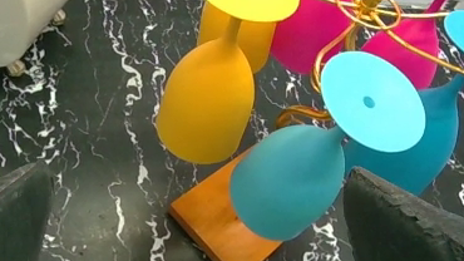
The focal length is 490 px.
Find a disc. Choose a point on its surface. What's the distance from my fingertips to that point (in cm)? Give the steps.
Where the fingertips would meet: pixel (195, 172), depth ≈ 14.9 cm
Disc: pixel (370, 99), depth ≈ 31.6 cm
Forward = object depth − fingertip depth = 31.6 − 14.9 = 16.7 cm
Right of the fingertips ≈ 11.1 cm
Down from the fingertips ≈ -2.5 cm
Distance = √(forward² + right² + down²) = √(16.7² + 11.1² + (-2.5)²) = 20.2 cm
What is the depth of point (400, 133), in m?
0.302
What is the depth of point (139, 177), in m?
0.620
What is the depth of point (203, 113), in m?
0.396
